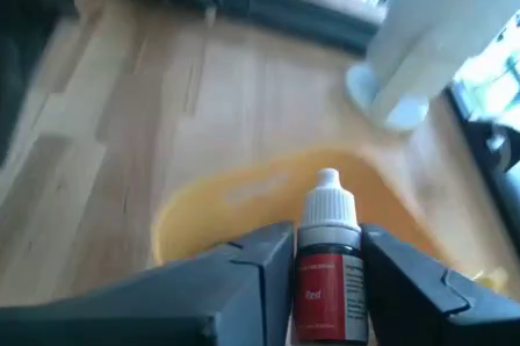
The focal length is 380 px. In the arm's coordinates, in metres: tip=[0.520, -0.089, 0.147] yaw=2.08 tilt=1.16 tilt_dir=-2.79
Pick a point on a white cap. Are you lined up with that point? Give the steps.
White cap: at (327, 204)
Spot straight below the gripper: (331, 236)
Error right in the picture ≈ -0.005 m
Error up in the picture ≈ 0.003 m
Picture right, in the arm's axes = (cos(yaw), sin(yaw)) = (cos(2.08), sin(2.08)) = (-0.487, 0.873)
Picture up, in the arm's axes = (-sin(yaw), cos(yaw)) = (-0.873, -0.487)
Move = error right × picture right + error up × picture up = -0.005 × (-0.487, 0.873) + 0.003 × (-0.873, -0.487) = (0.000, -0.006) m
Goal = tip + move = (0.520, -0.089) + (0.000, -0.006) = (0.520, -0.095) m
Length of the move = √(0.000² + (-0.006)²) = 0.006 m
Lined up (within 0.02 m)? 0.006 < 0.02, so yes
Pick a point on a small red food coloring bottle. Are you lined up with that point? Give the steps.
Small red food coloring bottle: at (327, 294)
Spot straight below the gripper: (331, 236)
Error right in the picture ≈ -0.005 m
Error up in the picture ≈ -0.021 m
Picture right, in the arm's axes = (cos(yaw), sin(yaw)) = (cos(2.08), sin(2.08)) = (-0.487, 0.873)
Picture up, in the arm's axes = (-sin(yaw), cos(yaw)) = (-0.873, -0.487)
Move = error right × picture right + error up × picture up = -0.005 × (-0.487, 0.873) + (-0.021) × (-0.873, -0.487) = (0.021, 0.006) m
Goal = tip + move = (0.520, -0.089) + (0.021, 0.006) = (0.541, -0.083) m
Length of the move = √(0.021² + 0.006²) = 0.022 m
Lined up (within 0.02 m)? 0.022 ≥ 0.02, so no
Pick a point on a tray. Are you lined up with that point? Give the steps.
Tray: at (207, 214)
Spot straight below the gripper: (331, 236)
Error right in the picture ≈ -0.030 m
Error up in the picture ≈ 0.063 m
Picture right, in the arm's axes = (cos(yaw), sin(yaw)) = (cos(2.08), sin(2.08)) = (-0.487, 0.873)
Picture up, in the arm's axes = (-sin(yaw), cos(yaw)) = (-0.873, -0.487)
Move = error right × picture right + error up × picture up = -0.030 × (-0.487, 0.873) + 0.063 × (-0.873, -0.487) = (-0.040, -0.057) m
Goal = tip + move = (0.520, -0.089) + (-0.040, -0.057) = (0.480, -0.146) m
Length of the move = √((-0.040)² + (-0.057)²) = 0.070 m
Lined up (within 0.02 m)? 0.070 ≥ 0.02, so no
